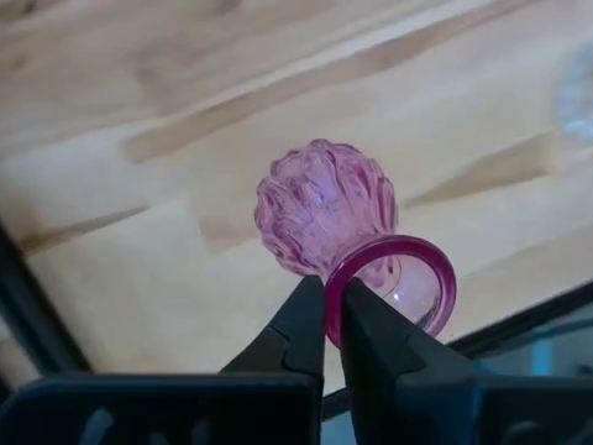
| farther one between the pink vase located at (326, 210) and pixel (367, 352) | the pink vase located at (326, 210) |
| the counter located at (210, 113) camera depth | 24.2 centimeters |
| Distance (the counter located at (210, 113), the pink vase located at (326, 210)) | 13.6 centimeters |
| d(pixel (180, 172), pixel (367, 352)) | 20.2 centimeters |
